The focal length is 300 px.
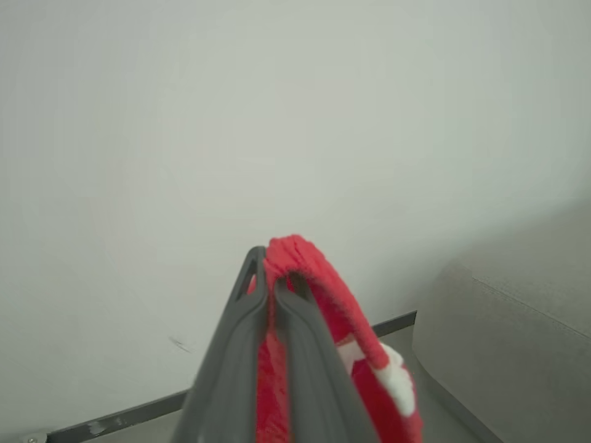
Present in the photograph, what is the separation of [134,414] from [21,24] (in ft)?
2.544

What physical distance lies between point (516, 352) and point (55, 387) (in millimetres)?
854

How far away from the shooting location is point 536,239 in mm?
600

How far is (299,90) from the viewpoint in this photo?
568 millimetres

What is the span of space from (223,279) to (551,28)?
3.188 ft

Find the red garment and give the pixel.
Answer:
(367, 376)

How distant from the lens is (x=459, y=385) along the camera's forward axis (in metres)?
0.553

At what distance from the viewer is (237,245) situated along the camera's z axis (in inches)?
24.46

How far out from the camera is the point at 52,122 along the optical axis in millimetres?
436

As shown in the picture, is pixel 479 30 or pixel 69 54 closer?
pixel 69 54

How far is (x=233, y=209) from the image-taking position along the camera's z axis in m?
0.592

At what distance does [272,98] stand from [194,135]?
15.7 cm

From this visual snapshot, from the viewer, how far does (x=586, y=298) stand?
0.429 meters

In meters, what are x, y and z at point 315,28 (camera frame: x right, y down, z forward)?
(0.035, -0.343, 0.541)

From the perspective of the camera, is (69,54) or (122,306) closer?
(69,54)

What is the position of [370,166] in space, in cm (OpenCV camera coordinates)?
(16.5, -12.2, 68.1)

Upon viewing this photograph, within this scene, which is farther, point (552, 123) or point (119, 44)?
point (552, 123)

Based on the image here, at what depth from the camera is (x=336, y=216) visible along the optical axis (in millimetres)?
693
